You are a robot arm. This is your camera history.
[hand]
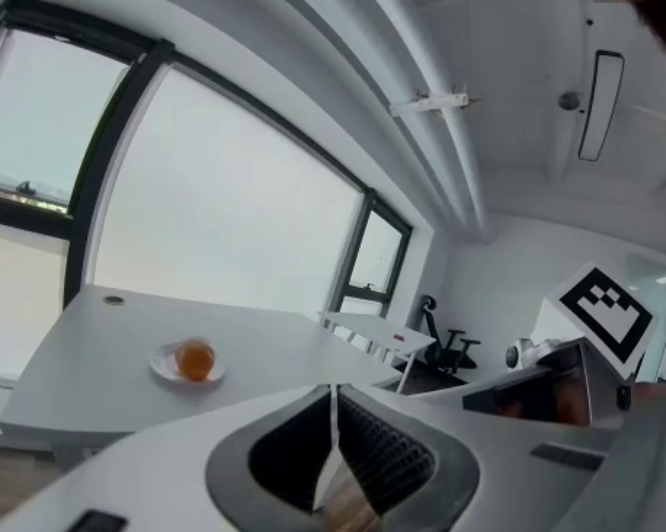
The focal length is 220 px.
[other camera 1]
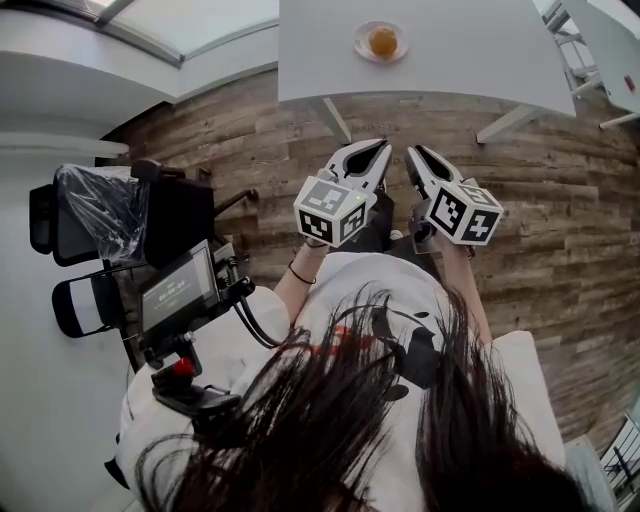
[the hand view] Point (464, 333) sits 1.99 metres from the camera.
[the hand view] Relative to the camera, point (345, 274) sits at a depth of 1.21 metres.
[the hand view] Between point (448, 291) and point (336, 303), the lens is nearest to point (336, 303).
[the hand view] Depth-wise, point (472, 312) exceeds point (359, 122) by 0.96 metres.
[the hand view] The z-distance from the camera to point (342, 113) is 0.97 metres.
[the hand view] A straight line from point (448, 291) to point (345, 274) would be 1.51 metres long.
